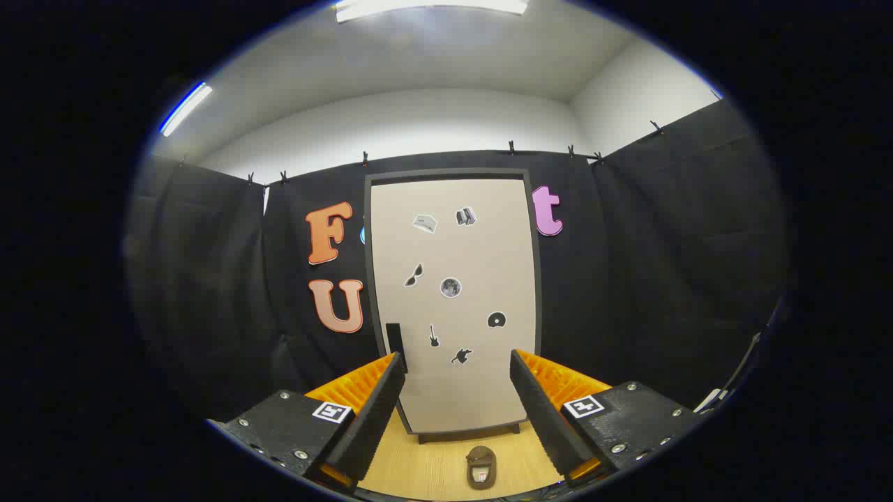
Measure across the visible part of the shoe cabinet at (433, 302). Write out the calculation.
Real size ≈ 34.5 cm
Edges: (377, 307), (537, 293)
Apparent size = √((537 - 377)² + (307 - 293)²) = 161 px
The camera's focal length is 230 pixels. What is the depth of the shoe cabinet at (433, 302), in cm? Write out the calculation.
Distance = focal length × real size / apparent size = 230 × 34.5 / 161 = 49.3 cm
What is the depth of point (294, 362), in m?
0.889
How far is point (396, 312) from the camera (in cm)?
45.3
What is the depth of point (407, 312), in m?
0.455
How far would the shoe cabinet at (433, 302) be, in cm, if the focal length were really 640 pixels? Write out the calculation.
Distance = focal length × real size / apparent size = 640 × 34.5 / 161 = 137.1 cm
